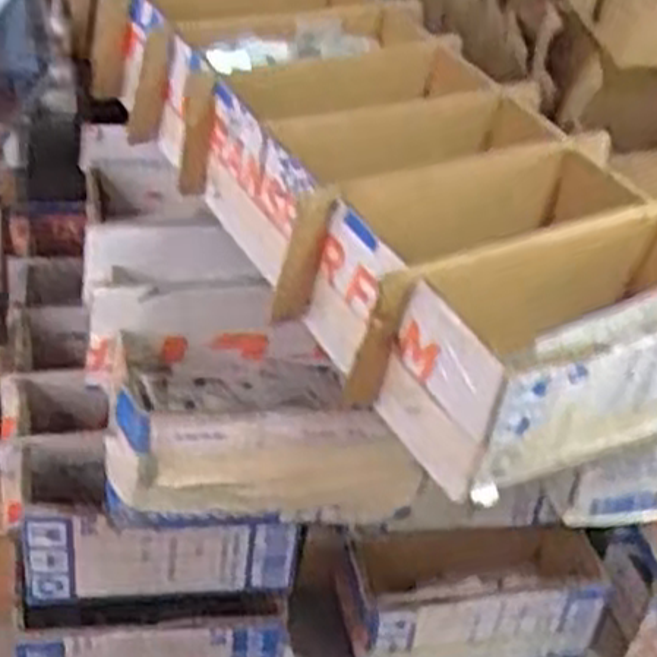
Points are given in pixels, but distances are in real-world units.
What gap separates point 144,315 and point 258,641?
0.202 metres

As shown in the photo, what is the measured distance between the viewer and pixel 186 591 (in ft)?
2.064

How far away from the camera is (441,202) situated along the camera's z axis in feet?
2.063

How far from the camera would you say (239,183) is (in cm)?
64.9

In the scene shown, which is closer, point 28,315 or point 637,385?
point 637,385

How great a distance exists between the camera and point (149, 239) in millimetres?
668

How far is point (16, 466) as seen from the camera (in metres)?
0.628

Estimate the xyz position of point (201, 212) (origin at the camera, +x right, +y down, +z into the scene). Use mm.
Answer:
(-78, -70, 686)

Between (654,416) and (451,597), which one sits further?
(451,597)

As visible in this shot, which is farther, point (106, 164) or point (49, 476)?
point (106, 164)

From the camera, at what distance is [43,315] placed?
2.392ft

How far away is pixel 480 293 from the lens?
0.523m

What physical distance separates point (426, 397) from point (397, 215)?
0.539 ft

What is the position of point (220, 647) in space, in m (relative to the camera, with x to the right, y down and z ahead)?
(-0.063, 0.185, 0.631)

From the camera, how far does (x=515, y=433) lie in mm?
476

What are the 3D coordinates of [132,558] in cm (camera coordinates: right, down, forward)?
(-11.0, 12.8, 60.9)

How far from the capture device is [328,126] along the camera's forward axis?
2.098 feet

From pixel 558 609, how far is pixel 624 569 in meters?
0.102

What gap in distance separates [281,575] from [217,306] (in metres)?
0.159

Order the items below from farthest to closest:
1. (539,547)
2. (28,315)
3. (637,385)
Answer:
1. (539,547)
2. (28,315)
3. (637,385)

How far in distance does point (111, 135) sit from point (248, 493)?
283 millimetres

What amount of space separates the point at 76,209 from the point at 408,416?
0.419 metres

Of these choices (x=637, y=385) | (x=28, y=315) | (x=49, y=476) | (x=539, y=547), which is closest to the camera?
(x=637, y=385)
